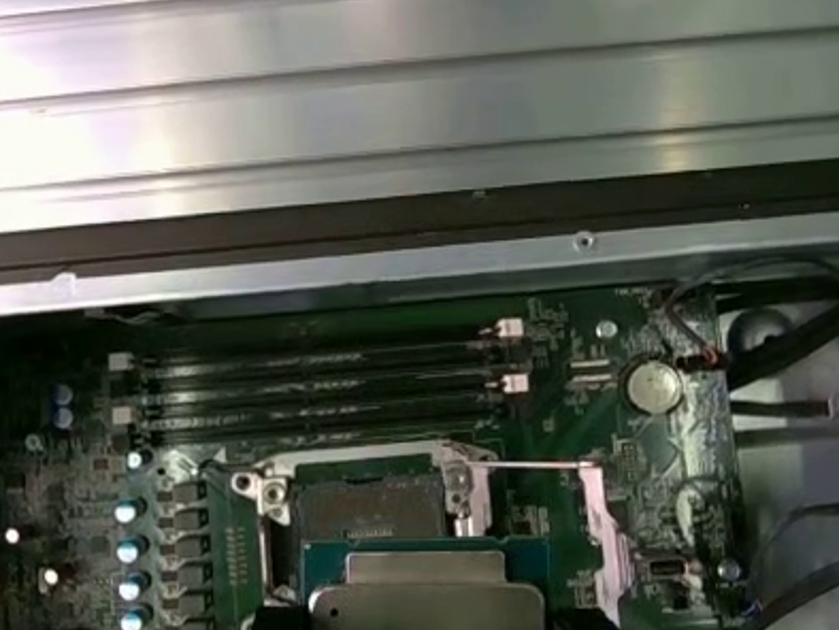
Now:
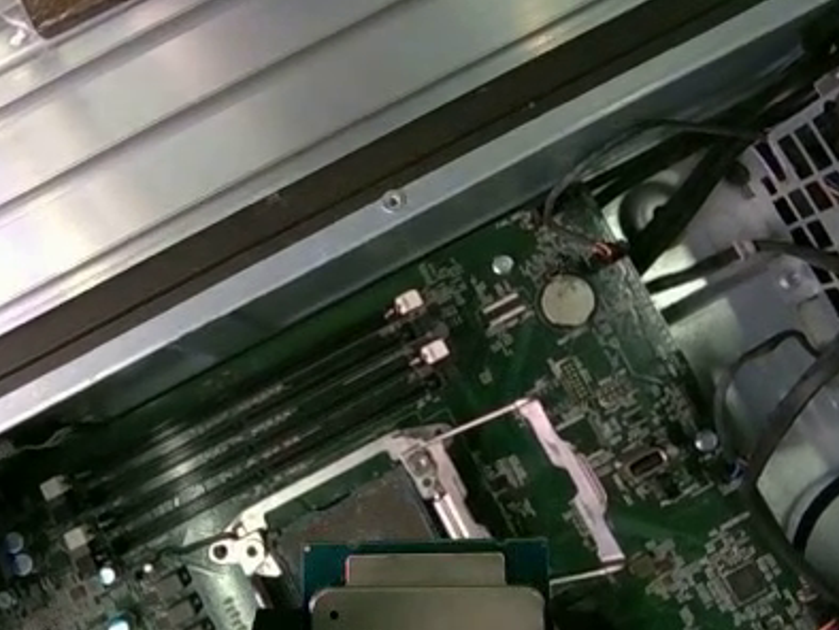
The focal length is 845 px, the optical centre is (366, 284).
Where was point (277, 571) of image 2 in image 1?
[287, 521]
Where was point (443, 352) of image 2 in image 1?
[524, 387]
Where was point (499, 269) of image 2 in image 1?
[601, 332]
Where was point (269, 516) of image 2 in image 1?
[300, 468]
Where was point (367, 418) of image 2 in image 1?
[424, 417]
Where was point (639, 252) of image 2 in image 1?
[737, 370]
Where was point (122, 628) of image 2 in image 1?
[128, 513]
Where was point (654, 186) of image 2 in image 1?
[774, 315]
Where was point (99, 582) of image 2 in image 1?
[124, 462]
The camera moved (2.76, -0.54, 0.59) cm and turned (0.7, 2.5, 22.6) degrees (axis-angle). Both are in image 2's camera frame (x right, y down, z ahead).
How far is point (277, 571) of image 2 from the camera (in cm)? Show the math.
Same point in image 1: (287, 521)
Lens distortion: small
With the camera's turn undone = (287, 521) rotated by (-0.7, -2.5, -22.6) degrees = (350, 552)
Disparity in x = 350 - 277 = 73 px
Pixels from centre = 350 - 366 = -16 px
Depth = (focal length × move right - pixels from centre × move ahead) / disparity = (845 × 2.76 - (-16) × 0.59) / 73 = (2332.2 - (-9.44)) / 73 = 2341.64 / 73 = 32.1 cm
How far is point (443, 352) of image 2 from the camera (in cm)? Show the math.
Same point in image 1: (524, 387)
Lens distortion: small
With the camera's turn undone = (524, 387) rotated by (-0.7, -2.5, -22.6) degrees = (516, 335)
Disparity in x = 516 - 443 = 73 px
Pixels from centre = 516 - 366 = 150 px
Depth = (focal length × move right - pixels from centre × move ahead) / disparity = (845 × 2.76 - 150 × 0.59) / 73 = (2332.2 - 88.5) / 73 = 2243.7 / 73 = 30.7 cm
